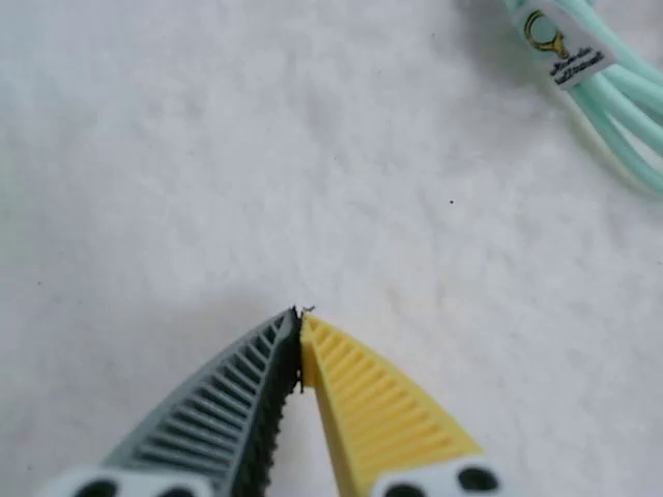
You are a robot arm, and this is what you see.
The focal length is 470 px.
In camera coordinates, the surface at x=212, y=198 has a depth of 18 centimeters.
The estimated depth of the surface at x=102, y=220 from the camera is 18 centimeters.
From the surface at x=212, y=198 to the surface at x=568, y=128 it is 13 centimeters.
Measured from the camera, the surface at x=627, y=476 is 16 centimeters away.
